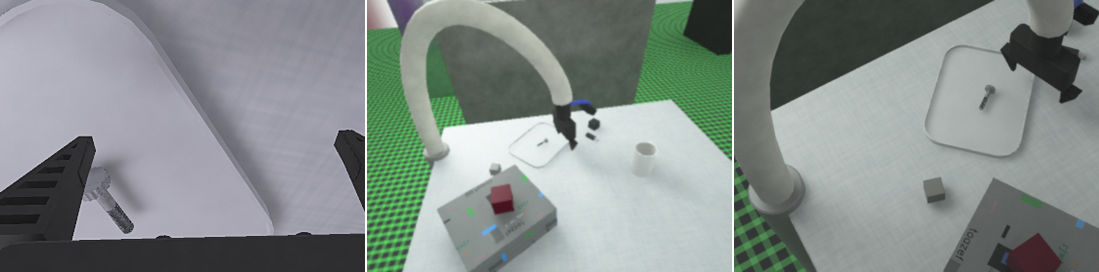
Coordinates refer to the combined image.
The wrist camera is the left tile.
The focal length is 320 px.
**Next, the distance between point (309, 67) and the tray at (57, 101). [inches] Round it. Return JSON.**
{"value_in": 5}

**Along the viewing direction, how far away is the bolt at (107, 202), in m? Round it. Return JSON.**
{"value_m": 0.18}

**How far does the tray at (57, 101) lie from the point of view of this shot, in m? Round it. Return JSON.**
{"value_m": 0.15}

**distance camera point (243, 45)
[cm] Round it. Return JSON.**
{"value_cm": 14}

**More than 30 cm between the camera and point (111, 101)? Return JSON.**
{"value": false}

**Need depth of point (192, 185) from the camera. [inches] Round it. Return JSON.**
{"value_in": 8}

